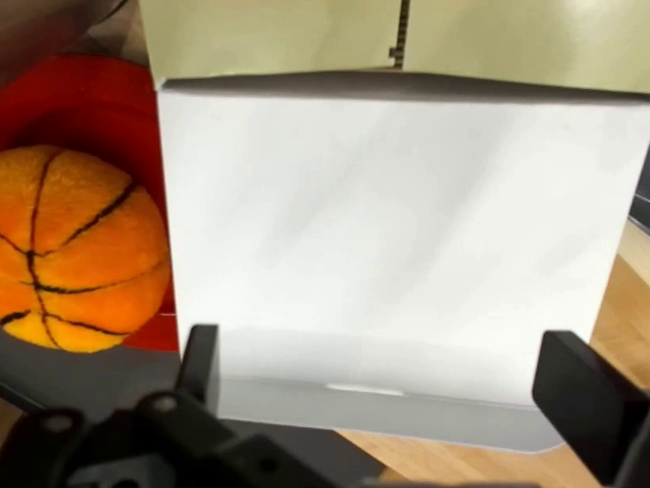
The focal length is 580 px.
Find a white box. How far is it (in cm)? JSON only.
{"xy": [397, 202], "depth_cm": 19.5}
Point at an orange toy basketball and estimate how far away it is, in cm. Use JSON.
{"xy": [63, 240], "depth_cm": 34.0}
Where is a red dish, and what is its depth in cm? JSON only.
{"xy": [77, 105], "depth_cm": 36.9}
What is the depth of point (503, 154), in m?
0.181
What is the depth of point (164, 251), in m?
0.388
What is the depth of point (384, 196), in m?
0.195
